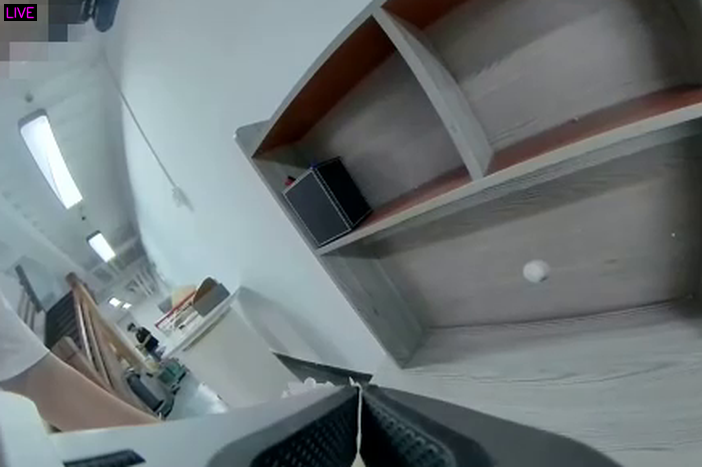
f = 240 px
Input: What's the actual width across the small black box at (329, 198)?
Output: Approximately 10.8 cm
